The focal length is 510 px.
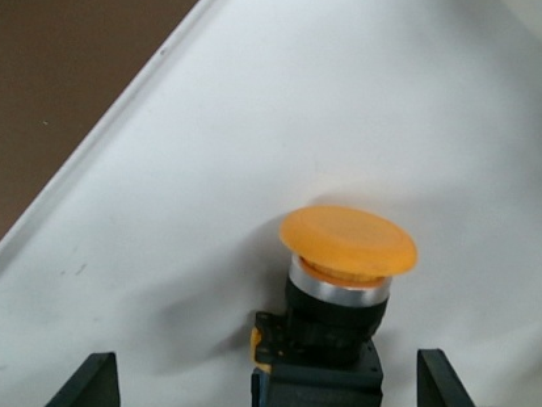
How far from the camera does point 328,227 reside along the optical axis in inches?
5.54

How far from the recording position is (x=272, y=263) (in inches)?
6.30

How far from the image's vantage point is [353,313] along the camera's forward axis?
13.4cm

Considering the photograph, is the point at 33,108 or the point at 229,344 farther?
the point at 33,108

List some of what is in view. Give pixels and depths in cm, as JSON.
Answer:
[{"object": "button", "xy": [330, 328], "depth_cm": 13.6}]

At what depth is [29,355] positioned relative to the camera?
167 mm

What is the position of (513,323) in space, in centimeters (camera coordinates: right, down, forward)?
(8.4, 4.2, 17.3)

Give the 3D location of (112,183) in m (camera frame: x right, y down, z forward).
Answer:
(-0.045, -0.006, 0.148)

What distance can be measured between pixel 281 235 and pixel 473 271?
2.73 inches

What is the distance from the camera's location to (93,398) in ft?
0.453

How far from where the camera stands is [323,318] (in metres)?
0.135

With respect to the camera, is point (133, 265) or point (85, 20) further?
point (85, 20)

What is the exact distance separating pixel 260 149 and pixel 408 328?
0.260 feet

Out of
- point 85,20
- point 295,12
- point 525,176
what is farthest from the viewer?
point 85,20

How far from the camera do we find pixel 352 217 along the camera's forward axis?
14.8 cm

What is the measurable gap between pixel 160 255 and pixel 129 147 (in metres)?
0.034

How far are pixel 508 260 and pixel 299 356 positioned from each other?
0.258 feet

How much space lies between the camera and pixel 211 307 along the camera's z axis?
16.4 cm
